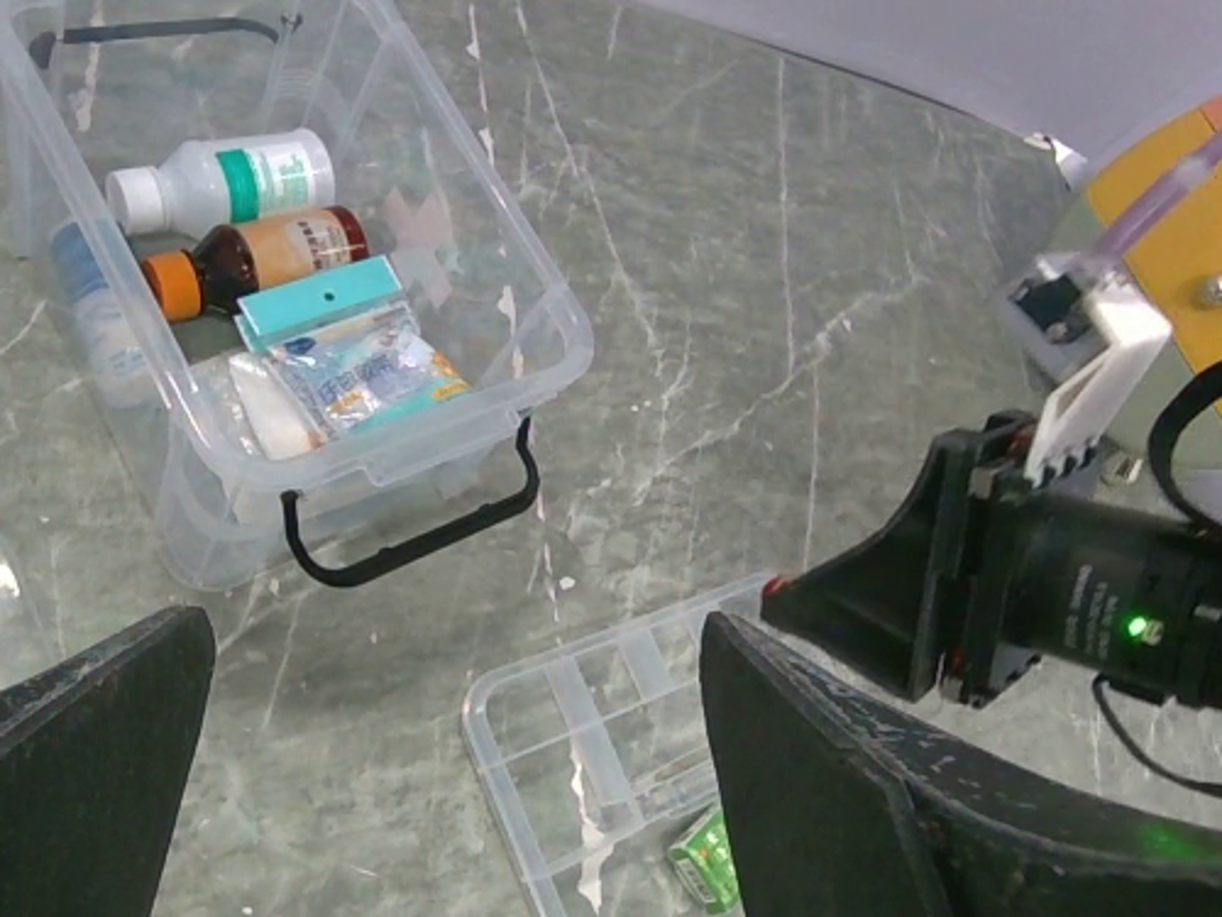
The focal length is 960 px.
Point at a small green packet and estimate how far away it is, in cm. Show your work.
Pixel: (702, 857)
Edge pixels: (693, 824), (712, 913)
Size in the image = √((712 - 693)² + (913 - 824)²) = 91 px
Real size ≈ 4.1 cm
Distance from the camera = focal length × real size / size in the image = 960 × 4.1 / 91 = 43.3 cm
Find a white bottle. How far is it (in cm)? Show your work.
Pixel: (235, 179)
Edge pixels: (209, 143), (229, 221)
Size in the image = √((229 - 209)² + (221 - 143)²) = 81 px
Real size ≈ 3.7 cm
Distance from the camera = focal length × real size / size in the image = 960 × 3.7 / 81 = 43.9 cm
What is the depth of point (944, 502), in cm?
32.7
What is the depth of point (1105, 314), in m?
0.299
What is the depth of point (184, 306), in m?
0.418
